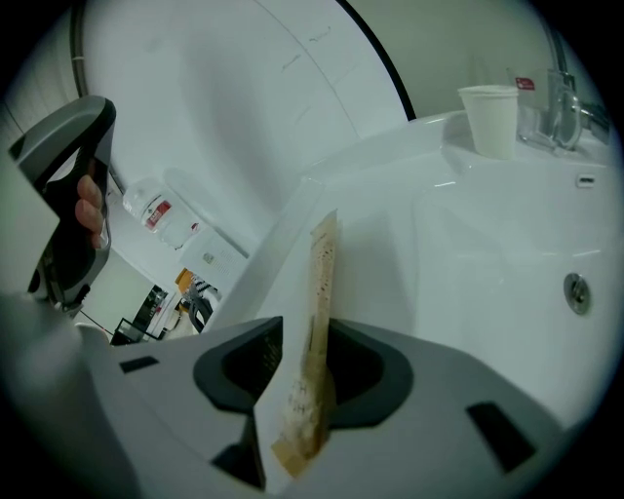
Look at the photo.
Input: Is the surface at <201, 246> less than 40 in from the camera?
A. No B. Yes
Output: B
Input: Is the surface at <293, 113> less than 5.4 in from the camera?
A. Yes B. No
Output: B
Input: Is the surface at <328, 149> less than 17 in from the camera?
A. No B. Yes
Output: B
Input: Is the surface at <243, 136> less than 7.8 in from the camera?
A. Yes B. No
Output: B
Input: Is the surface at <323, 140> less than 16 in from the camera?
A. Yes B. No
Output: A
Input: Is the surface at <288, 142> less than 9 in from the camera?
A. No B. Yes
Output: A
